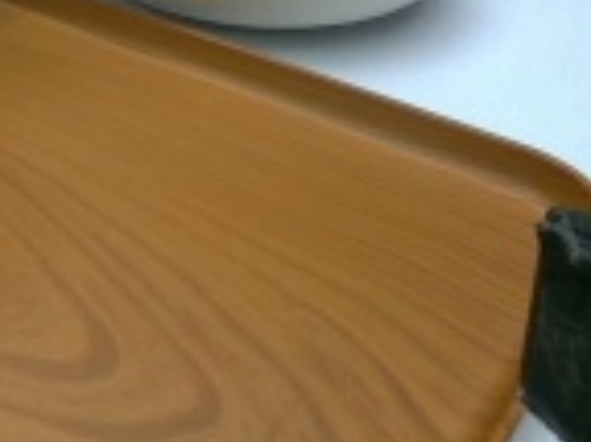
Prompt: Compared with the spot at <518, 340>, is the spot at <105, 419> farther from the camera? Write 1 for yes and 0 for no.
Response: 0

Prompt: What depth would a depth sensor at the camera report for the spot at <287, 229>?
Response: 0.257 m.

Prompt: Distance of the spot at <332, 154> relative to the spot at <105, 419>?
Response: 0.130 m.

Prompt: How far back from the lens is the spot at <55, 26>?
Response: 0.345 m.

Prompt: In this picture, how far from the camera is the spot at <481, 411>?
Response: 0.212 m.

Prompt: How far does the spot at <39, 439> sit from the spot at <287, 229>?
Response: 0.099 m.

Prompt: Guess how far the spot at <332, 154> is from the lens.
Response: 0.292 m.

